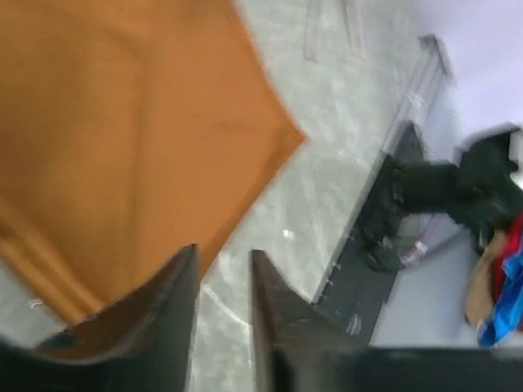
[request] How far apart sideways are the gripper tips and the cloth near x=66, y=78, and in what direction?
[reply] It's 88 mm to the left.
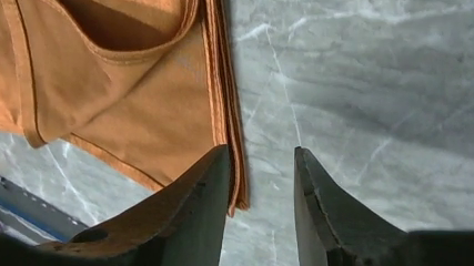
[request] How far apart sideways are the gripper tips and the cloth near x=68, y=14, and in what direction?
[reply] It's 79 mm to the left.
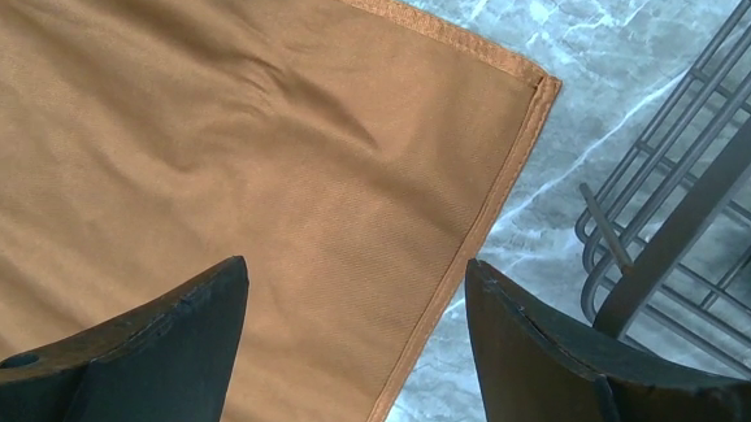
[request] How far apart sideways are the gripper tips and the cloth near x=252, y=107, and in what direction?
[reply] It's 46 mm to the left.
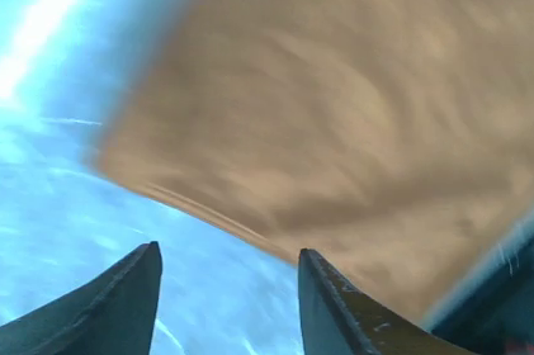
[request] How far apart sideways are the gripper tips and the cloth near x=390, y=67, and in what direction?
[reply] It's 77 mm to the right.
